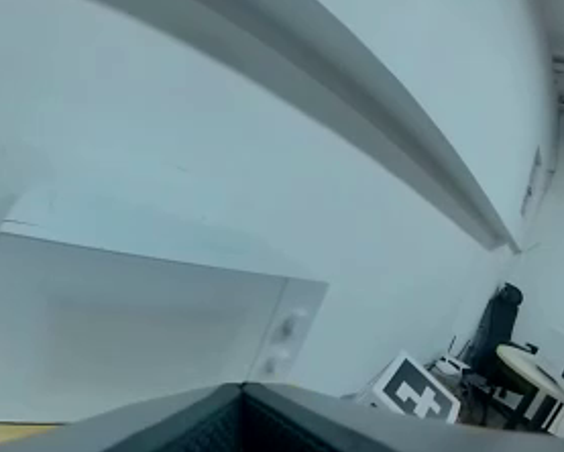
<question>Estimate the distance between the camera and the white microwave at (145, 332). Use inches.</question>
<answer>Roughly 12.6 inches.</answer>
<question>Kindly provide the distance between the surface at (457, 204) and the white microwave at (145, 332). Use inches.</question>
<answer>Roughly 67.2 inches.</answer>
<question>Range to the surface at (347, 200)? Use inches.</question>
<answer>Roughly 39.1 inches.</answer>
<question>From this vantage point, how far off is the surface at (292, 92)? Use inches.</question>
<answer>Roughly 29.8 inches.</answer>
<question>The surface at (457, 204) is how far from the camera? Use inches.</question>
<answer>Roughly 62.9 inches.</answer>
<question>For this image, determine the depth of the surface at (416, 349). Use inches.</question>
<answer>Roughly 72.2 inches.</answer>
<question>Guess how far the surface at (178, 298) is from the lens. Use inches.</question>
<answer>Roughly 13.1 inches.</answer>
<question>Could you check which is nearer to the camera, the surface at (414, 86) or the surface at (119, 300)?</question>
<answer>The surface at (119, 300).</answer>
